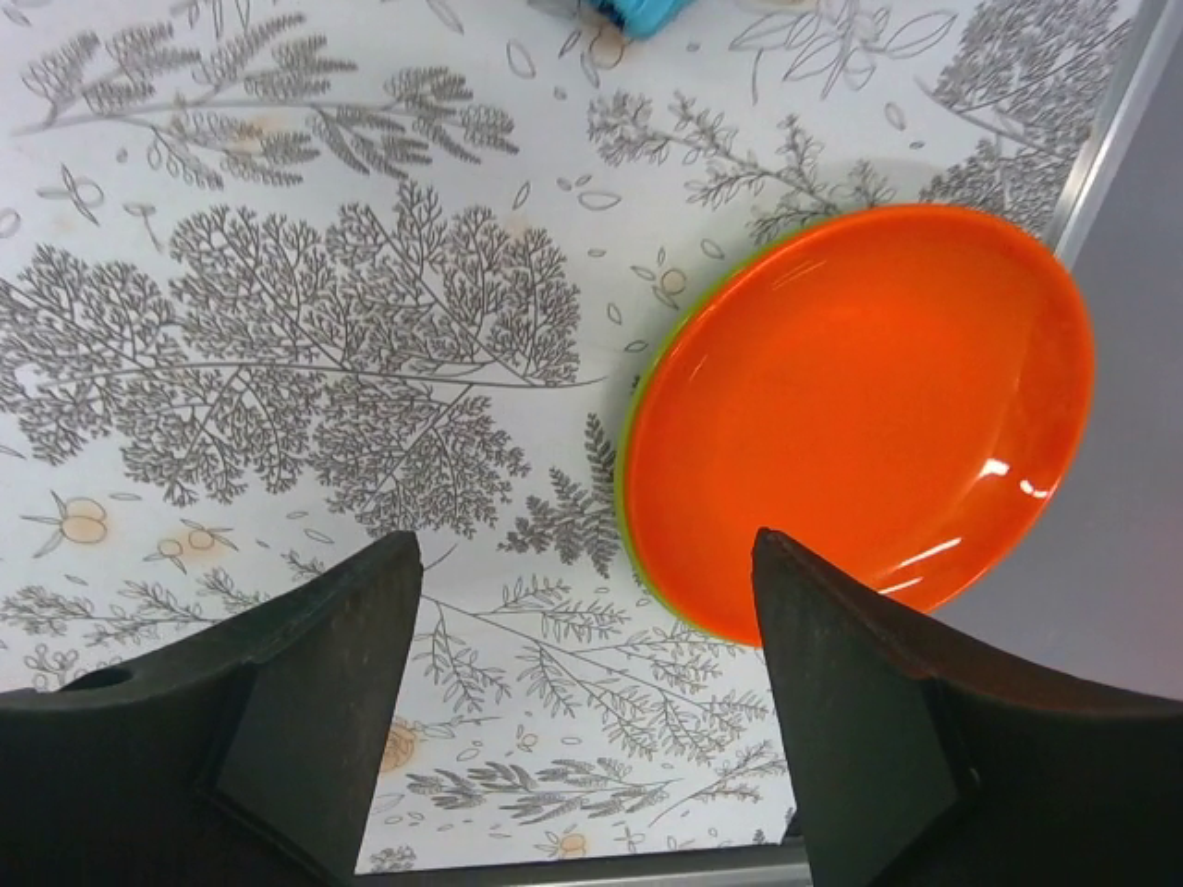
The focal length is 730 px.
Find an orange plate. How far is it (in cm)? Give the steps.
Pixel: (873, 398)
Opposite edges: (622, 466), (1093, 369)
Span in the image = sqrt((1093 - 622)^2 + (466 - 369)^2) = 481 px
Real span: about 14.9 cm
Depth = focal length * real span / span in the image = 730 * 14.9 / 481 = 22.6 cm
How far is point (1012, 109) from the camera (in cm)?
21.0
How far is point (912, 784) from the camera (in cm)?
7.5
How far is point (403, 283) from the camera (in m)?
0.19
